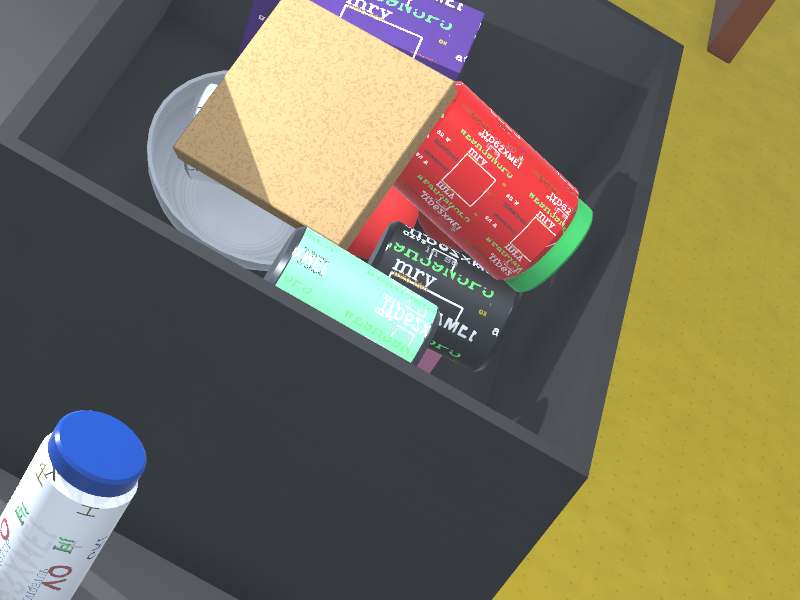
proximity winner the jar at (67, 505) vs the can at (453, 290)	the jar
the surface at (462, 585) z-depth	1.3 metres
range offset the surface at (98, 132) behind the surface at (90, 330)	0.4 metres
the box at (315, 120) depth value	1.4 metres
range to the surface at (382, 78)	1.4 metres
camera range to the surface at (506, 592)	3.0 metres
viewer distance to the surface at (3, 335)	1.3 metres
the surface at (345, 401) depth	1.3 metres
